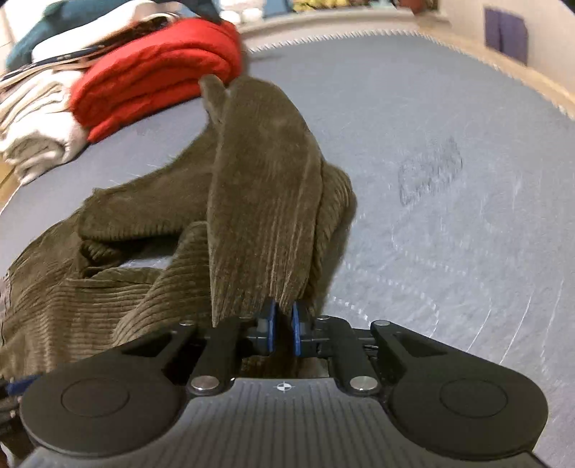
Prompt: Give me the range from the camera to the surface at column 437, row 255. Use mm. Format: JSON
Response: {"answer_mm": 193}

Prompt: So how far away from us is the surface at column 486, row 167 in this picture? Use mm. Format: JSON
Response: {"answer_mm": 242}

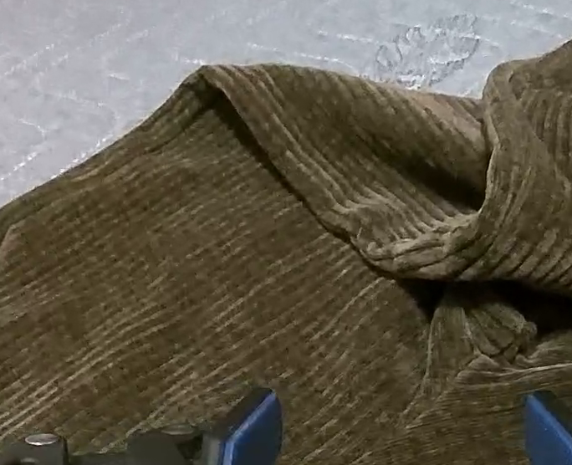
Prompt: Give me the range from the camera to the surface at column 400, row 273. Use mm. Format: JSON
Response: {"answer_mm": 253}

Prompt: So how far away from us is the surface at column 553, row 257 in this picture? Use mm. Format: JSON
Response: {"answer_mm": 211}

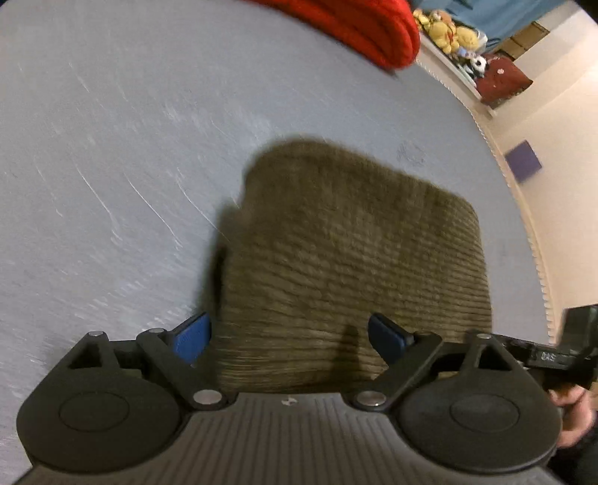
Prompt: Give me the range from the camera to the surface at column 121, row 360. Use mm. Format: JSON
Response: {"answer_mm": 79}

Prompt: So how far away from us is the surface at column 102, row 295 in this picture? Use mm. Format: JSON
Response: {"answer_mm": 145}

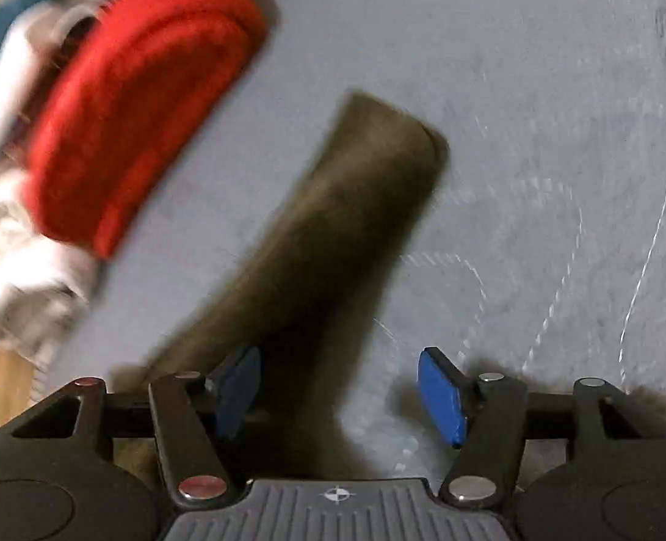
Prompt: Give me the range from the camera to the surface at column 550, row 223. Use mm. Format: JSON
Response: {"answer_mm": 156}

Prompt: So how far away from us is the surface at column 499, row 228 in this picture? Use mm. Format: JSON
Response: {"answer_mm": 175}

